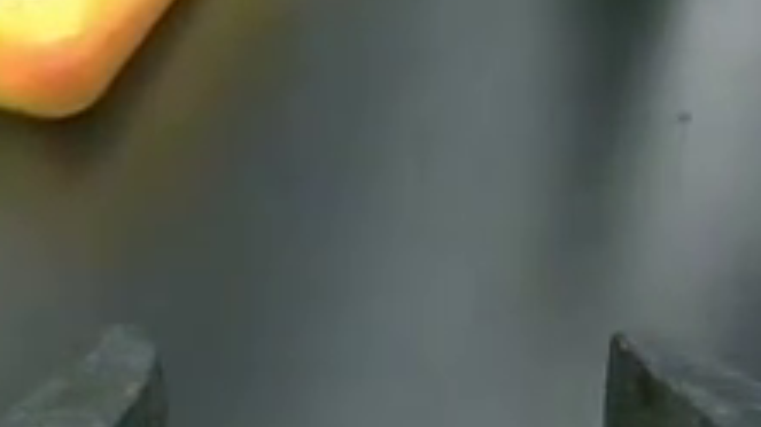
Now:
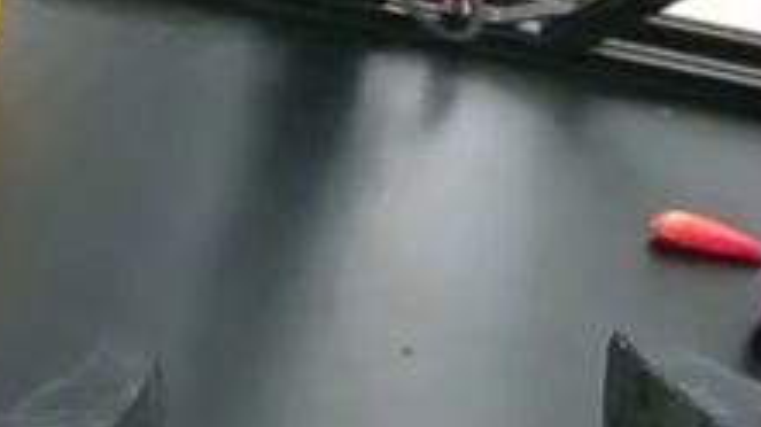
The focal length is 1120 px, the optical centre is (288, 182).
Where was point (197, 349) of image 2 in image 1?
[547, 183]
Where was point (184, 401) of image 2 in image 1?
[541, 237]
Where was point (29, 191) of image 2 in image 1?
[347, 23]
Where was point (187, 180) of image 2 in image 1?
[511, 5]
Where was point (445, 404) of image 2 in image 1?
out of view
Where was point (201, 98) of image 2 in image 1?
out of view
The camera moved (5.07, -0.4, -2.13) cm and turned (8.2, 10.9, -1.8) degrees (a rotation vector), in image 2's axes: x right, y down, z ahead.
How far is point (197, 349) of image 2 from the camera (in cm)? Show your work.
Match in image 1: (547, 183)
Lens distortion: small
With the camera's turn undone = (547, 183) rotated by (-8.2, -10.9, 1.8) degrees = (328, 348)
Shift in x = 328 - 197 = 131 px
Pixels from centre = 328 - 288 = 40 px
Depth = (focal length · move right - pixels from centre · move ahead) / shift = (1120 · 5.07 - 40 · (-2.13)) / 131 = (5678.4 - (-85.2)) / 131 = 5763.6 / 131 = 44.0 cm
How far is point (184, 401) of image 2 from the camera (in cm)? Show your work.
Match in image 1: (541, 237)
Lens distortion: small
With the camera's turn undone = (541, 237) rotated by (-8.2, -10.9, 1.8) degrees = (322, 402)
Shift in x = 322 - 184 = 138 px
Pixels from centre = 322 - 288 = 34 px
Depth = (focal length · move right - pixels from centre · move ahead) / shift = (1120 · 5.07 - 34 · (-2.13)) / 138 = (5678.4 - (-72.42)) / 138 = 5750.82 / 138 = 41.7 cm
